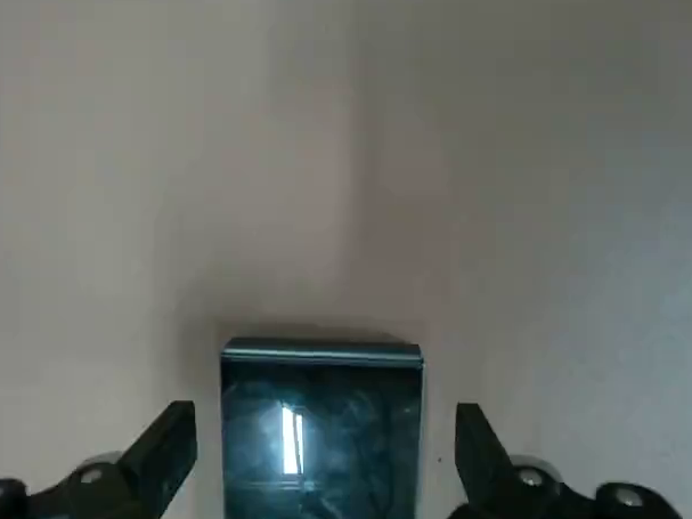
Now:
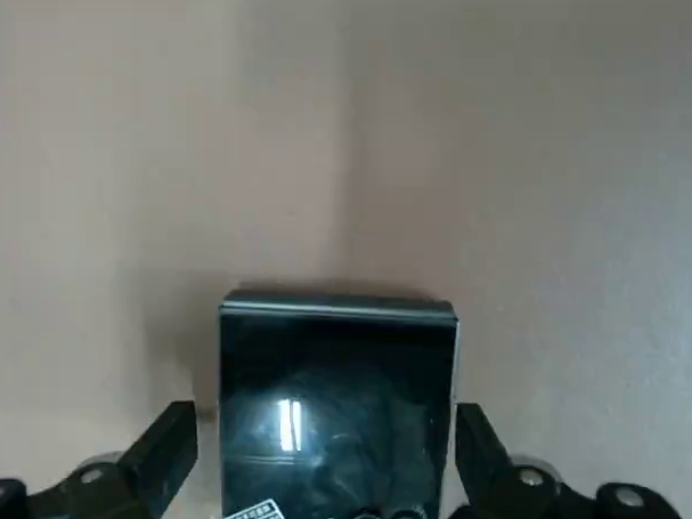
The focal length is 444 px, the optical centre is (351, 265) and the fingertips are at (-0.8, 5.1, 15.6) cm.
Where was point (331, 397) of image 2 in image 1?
[318, 430]
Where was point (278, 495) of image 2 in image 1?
[274, 517]
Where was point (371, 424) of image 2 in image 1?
[352, 454]
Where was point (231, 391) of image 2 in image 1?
[233, 425]
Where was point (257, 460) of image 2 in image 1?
[255, 485]
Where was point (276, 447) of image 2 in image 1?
[272, 474]
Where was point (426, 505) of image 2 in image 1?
out of view
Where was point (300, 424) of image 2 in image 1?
[292, 454]
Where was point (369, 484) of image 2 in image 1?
[353, 506]
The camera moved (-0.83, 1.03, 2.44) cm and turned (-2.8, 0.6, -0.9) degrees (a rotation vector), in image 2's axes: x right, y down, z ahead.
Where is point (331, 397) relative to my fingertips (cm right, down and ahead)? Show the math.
In image 1: (318, 430)
Lens distortion: small
With the camera's turn undone = (318, 430) rotated by (2.8, -0.6, 0.9) degrees = (312, 405)
Parallax in x = 312 − 331 = -19 px
Pixels from centre = 312 − 351 = -39 px
Depth = (focal length × move right − pixels from centre × move ahead) / parallax = (444 × (-0.83) − (-39) × 2.44) / (-19) = (-368.52 − (-95.16)) / (-19) = -273.36 / (-19) = 14.4 cm
Right of the camera = (x − centre x) × depth / focal length = (331 − 351) × 14.4 / 444 = -0.6 cm
Down from the camera = (y − centre y) × depth / focal length = (397 − 265) × 14.4 / 444 = 4.3 cm
From the fingertips = (right, down, depth) − fingertips = (-0.6, 4.3, 14.4) − (-0.8, 5.1, 15.6) = (0.2, -0.8, -1.2) cm
Would closing now pinch that exact spot? yes
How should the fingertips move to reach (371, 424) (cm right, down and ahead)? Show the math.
In image 1: (352, 454)
Lens distortion: small
With the camera's turn undone = (352, 454) rotated by (2.8, -0.6, 0.9) degrees = (345, 429)
Parallax in x = 345 − 371 = -26 px
Pixels from centre = 345 − 351 = -6 px
Depth = (focal length × move right − pixels from centre × move ahead) / parallax = (444 × (-0.83) − (-6) × 2.44) / (-26) = (-368.52 − (-14.64)) / (-26) = -353.88 / (-26) = 13.6 cm
Right of the camera = (x − centre x) × depth / focal length = (371 − 351) × 13.6 / 444 = 0.6 cm
Down from the camera = (y − centre y) × depth / focal length = (424 − 265) × 13.6 / 444 = 4.9 cm
From the fingertips = (right, down, depth) − fingertips = (0.6, 4.9, 13.6) − (-0.8, 5.1, 15.6) = (1.4, -0.2, -2.0) cm
Would closing now pinch that exact spot? yes
